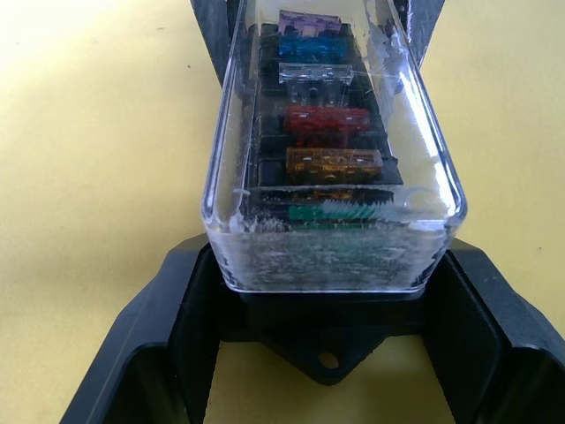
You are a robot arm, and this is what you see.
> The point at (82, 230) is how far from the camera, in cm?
Its depth is about 11.4 cm.
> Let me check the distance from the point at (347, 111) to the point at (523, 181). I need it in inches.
Estimated: 3.2 in.
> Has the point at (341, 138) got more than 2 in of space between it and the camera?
Yep.
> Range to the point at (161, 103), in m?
It's about 0.149 m away.
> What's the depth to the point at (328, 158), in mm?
Maybe 68 mm.
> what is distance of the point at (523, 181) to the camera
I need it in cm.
Close to 11.9 cm.
